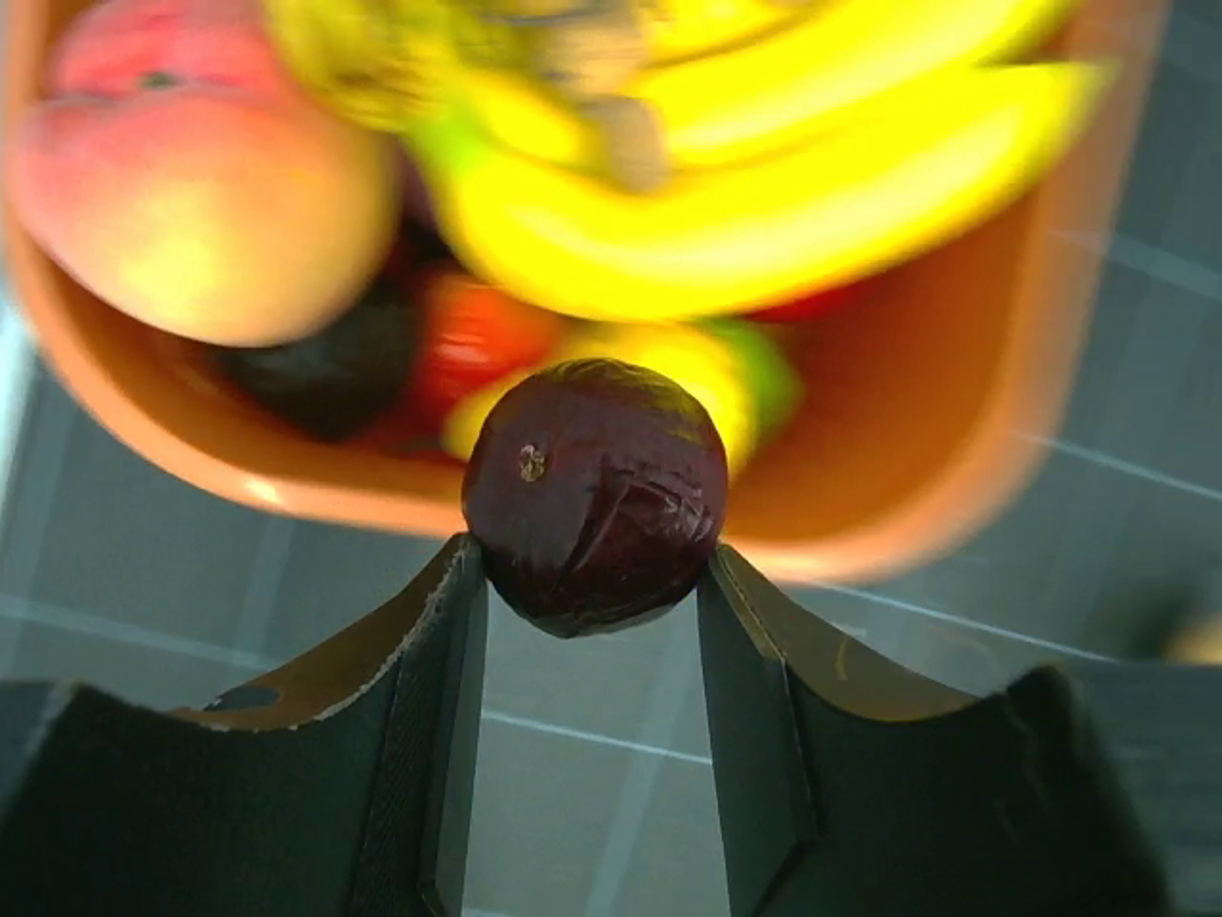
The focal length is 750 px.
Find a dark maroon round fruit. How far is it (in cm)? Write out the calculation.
Position in the image: (596, 488)
Endpoints: (473, 538), (723, 448)
Size in pixels = √((723 - 473)² + (538 - 448)²) = 266 px
Actual size ≈ 4.8 cm
Depth = focal length × actual size / size in pixels = 750 × 4.8 / 266 = 13.5 cm
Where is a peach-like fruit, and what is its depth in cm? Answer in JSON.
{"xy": [201, 182], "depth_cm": 15.7}
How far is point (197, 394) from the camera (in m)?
0.206
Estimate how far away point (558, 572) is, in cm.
12.7
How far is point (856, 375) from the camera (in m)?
0.294
